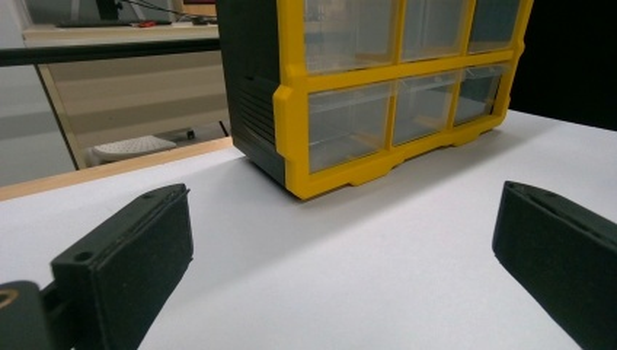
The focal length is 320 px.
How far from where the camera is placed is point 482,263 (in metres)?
0.24

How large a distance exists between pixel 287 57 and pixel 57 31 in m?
1.20

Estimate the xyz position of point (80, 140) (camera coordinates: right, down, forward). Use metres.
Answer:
(-0.926, -0.140, 1.271)

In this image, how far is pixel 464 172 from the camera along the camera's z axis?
0.37 m

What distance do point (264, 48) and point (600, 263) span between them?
263 mm

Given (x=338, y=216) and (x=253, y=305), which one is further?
(x=338, y=216)

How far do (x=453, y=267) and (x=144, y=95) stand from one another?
1448mm

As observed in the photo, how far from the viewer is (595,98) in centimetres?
98.3

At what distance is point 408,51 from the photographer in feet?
1.10

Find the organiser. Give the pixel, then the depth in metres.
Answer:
(386,94), 0.320 metres

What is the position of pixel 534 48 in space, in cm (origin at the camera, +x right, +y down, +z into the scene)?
(77.1, -43.1, 106.9)

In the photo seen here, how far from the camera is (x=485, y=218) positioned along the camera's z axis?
292mm

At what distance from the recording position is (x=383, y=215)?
0.30 m

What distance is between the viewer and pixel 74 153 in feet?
4.03

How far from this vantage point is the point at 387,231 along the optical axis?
276 millimetres

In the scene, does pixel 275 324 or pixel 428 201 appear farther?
pixel 428 201

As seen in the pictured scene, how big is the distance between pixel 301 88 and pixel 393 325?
0.18 m

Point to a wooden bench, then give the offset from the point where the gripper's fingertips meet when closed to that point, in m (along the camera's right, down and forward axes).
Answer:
[115,80], offset (-0.796, -0.391, 1.162)
